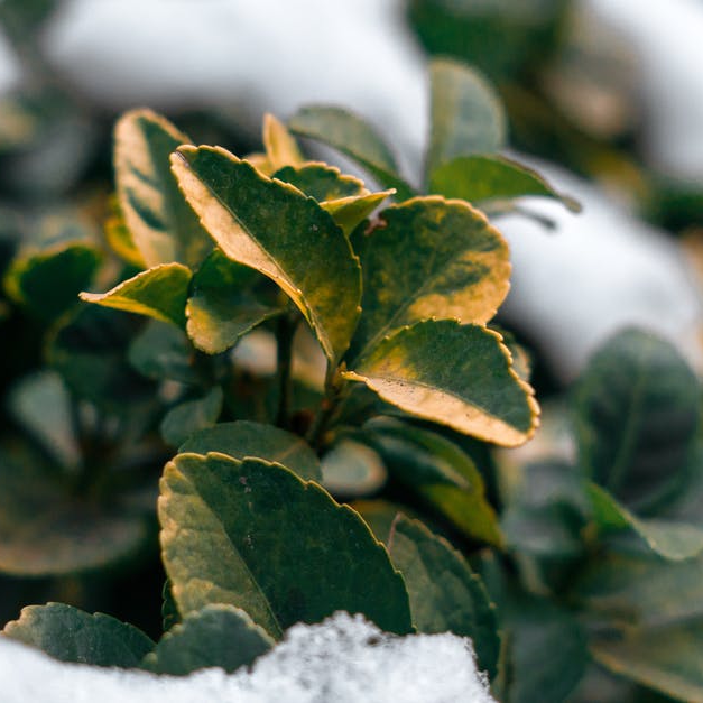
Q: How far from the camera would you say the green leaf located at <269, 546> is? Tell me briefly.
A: 20.5 cm.
